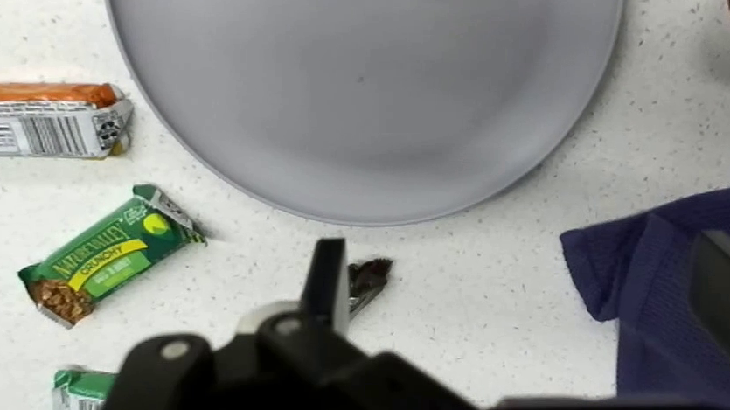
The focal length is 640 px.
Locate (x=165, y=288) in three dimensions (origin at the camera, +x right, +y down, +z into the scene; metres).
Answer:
(-0.136, 0.058, 0.449)

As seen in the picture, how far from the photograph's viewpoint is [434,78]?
1.159 ft

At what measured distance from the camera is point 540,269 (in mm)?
410

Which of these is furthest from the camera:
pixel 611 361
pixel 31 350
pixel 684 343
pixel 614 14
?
pixel 31 350

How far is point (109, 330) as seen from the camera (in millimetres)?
472

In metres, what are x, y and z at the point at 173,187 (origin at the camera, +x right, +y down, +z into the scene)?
(-0.120, -0.011, 0.409)

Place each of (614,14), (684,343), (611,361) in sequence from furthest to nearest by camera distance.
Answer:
(611,361) → (684,343) → (614,14)

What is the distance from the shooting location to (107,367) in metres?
0.49

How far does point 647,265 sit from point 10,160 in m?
0.39

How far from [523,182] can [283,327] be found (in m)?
0.29

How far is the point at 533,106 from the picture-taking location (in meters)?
0.35

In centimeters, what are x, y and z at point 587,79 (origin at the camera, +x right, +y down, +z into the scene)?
(12.0, -6.8, 34.0)

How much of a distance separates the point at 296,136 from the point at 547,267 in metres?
0.18

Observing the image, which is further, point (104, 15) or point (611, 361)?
point (611, 361)

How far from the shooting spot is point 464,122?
0.36 meters

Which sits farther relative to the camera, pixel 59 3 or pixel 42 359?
pixel 42 359

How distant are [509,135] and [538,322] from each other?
14.3cm

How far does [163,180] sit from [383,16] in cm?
17.3

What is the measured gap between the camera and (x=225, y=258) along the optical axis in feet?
1.41

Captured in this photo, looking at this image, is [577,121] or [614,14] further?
[577,121]

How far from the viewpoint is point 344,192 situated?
390 millimetres

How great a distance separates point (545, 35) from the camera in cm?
33.4

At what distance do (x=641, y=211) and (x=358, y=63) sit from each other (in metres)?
0.19
